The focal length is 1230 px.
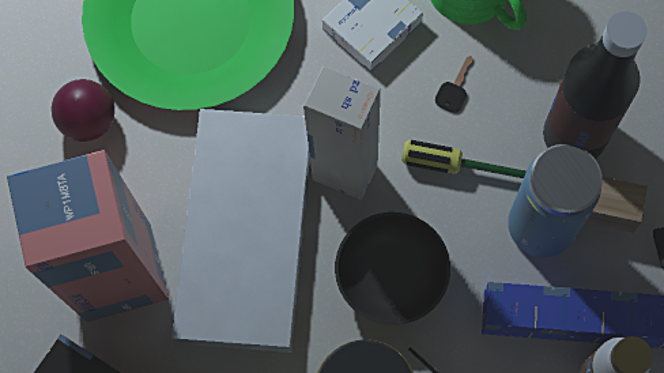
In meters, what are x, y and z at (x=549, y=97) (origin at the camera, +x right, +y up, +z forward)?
(0.203, 0.083, 1.140)

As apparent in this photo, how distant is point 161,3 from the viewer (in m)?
1.173

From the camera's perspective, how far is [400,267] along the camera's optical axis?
109.1cm

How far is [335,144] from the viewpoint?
995 mm

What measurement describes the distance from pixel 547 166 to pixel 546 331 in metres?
0.156

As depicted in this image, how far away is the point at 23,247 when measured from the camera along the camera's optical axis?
892mm

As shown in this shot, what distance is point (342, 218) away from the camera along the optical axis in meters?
1.110

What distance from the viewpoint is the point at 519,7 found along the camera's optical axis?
3.589 feet

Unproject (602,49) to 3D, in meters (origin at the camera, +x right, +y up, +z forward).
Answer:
(0.207, 0.105, 0.932)

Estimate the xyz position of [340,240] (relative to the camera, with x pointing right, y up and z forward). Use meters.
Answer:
(0.008, -0.048, 1.104)

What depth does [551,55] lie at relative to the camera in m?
1.152

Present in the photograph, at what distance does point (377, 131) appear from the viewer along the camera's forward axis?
3.363 ft

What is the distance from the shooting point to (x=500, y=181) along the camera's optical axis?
1.116 metres
